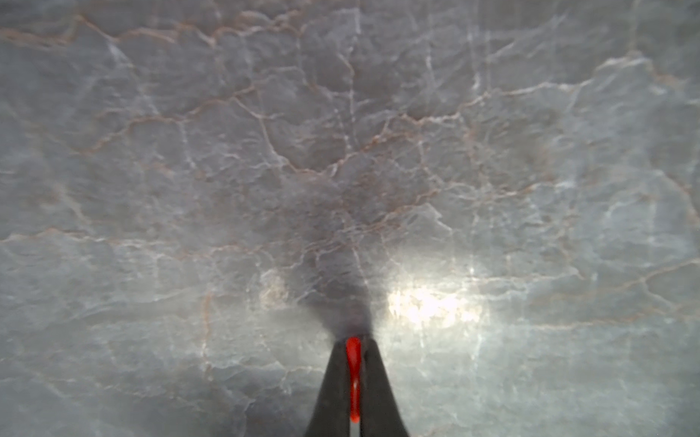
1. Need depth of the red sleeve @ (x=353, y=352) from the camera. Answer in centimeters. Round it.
9 centimeters
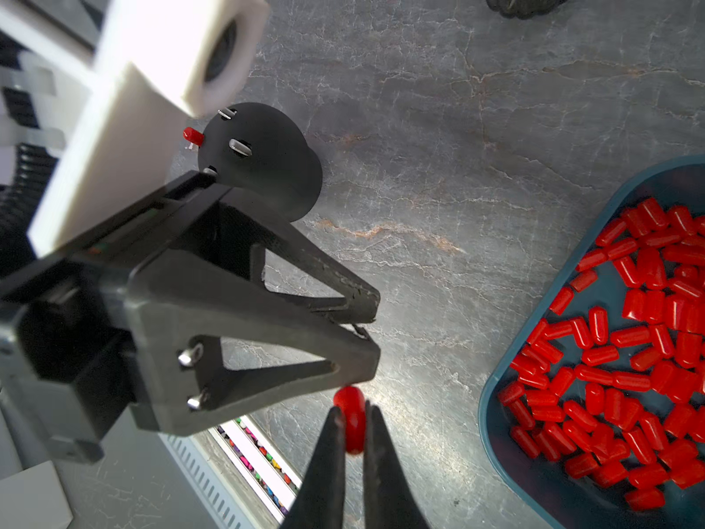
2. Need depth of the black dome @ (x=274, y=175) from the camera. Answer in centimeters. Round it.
28 centimeters
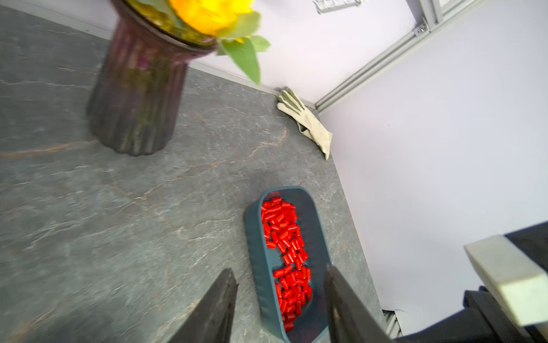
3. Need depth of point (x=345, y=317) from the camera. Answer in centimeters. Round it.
7 centimeters
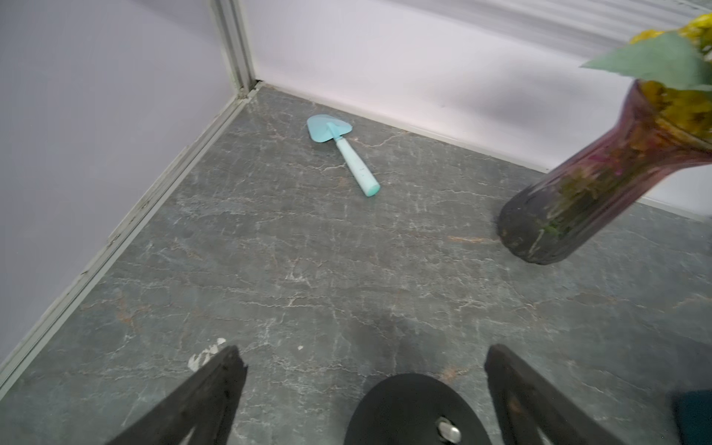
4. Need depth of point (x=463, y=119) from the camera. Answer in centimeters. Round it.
48 centimeters
